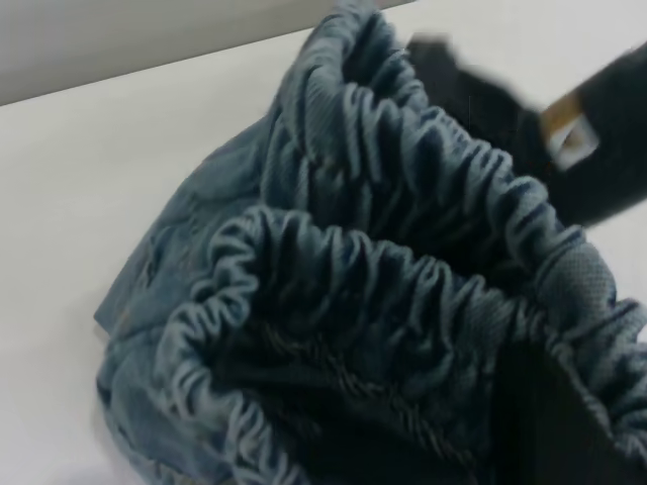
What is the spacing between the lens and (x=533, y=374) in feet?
0.363

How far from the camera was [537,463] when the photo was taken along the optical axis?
8.5 cm

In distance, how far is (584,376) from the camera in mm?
111

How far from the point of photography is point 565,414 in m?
0.098

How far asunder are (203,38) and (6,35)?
153 millimetres

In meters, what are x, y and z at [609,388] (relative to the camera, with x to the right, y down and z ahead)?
(0.047, 0.024, 0.107)

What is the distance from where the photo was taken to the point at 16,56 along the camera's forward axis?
0.477 metres

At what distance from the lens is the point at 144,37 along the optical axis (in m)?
0.518

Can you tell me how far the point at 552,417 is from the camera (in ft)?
0.316

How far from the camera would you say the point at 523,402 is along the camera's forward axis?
103mm

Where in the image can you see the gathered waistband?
(404, 274)

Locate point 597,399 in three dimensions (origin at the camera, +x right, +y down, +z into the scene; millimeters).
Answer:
(45, 25, 105)
